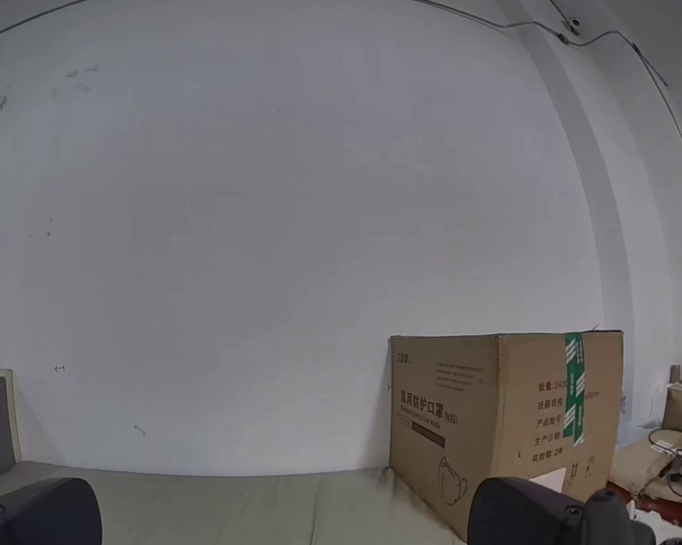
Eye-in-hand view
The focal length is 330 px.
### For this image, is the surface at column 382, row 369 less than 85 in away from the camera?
Yes

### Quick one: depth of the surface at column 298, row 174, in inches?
Its depth is about 49.6 in.

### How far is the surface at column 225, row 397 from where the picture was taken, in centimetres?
102.4 cm or so.

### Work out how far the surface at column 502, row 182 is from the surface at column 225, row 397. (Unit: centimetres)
I'd say 154.6 cm.

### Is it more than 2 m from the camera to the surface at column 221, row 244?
No

